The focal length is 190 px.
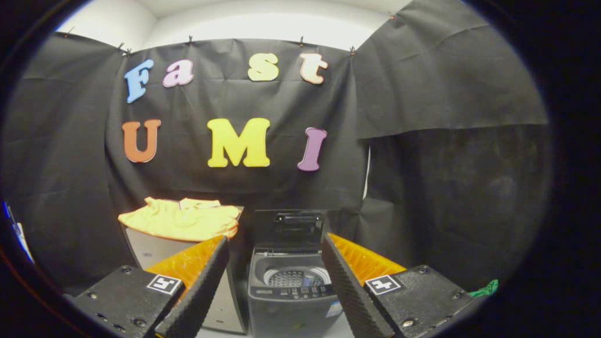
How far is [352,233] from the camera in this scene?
1.104 meters

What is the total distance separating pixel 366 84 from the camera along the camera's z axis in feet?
3.168

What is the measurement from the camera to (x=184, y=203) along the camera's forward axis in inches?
24.28

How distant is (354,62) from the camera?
105.2cm

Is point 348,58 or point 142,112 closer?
point 142,112

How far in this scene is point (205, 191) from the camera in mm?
968

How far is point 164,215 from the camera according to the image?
489 mm

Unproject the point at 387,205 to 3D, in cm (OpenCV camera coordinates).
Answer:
(48.9, 23.4, 94.1)

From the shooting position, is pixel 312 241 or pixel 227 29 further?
pixel 227 29

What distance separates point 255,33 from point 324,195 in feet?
4.455

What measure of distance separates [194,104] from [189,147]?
0.294 metres

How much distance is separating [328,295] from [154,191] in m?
1.115

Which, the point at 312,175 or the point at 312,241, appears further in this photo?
the point at 312,175

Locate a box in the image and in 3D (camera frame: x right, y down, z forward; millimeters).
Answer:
(151, 246), at (-441, 283, 381)

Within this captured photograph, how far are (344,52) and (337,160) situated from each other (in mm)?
929

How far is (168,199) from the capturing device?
2.968 feet

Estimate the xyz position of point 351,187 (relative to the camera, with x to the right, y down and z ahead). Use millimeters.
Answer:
(313, 128, 1118)

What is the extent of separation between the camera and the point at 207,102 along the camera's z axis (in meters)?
0.914
